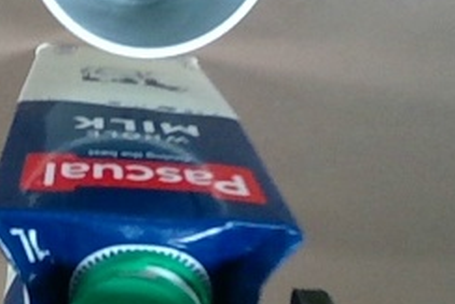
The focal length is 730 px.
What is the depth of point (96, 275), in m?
0.146
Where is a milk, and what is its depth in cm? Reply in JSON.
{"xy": [137, 299], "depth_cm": 14.3}
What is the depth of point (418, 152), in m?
0.349
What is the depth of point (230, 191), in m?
0.169
